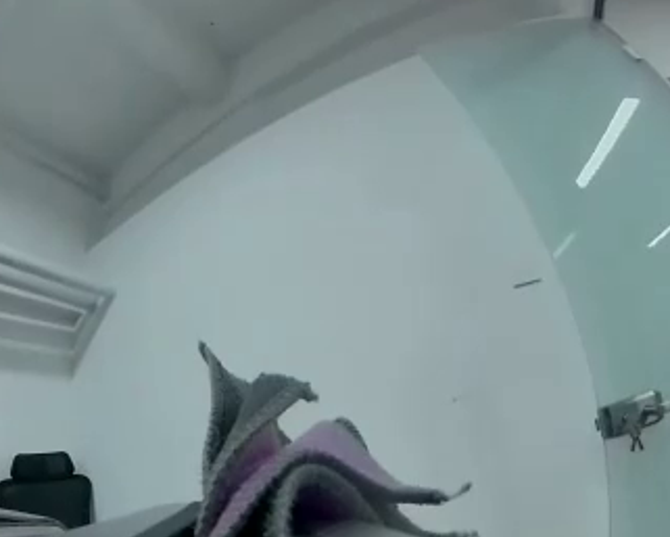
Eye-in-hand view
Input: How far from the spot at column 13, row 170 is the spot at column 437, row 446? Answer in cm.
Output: 286.2
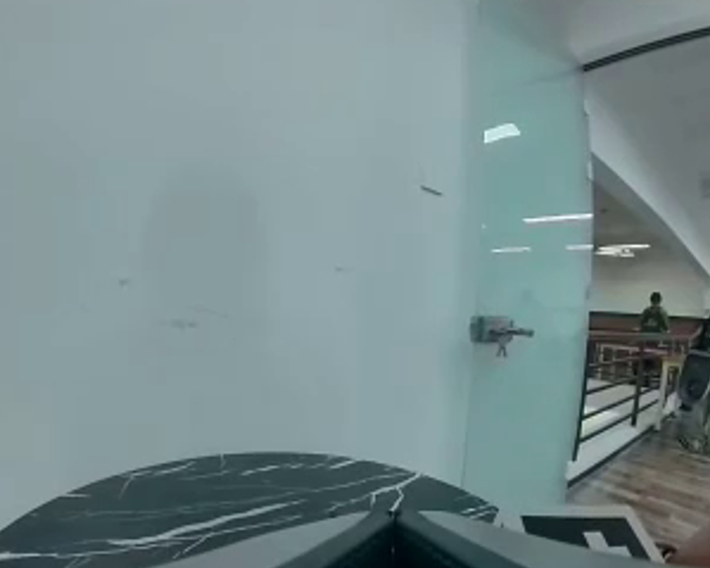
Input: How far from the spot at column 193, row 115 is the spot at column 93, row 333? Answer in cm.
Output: 49.1
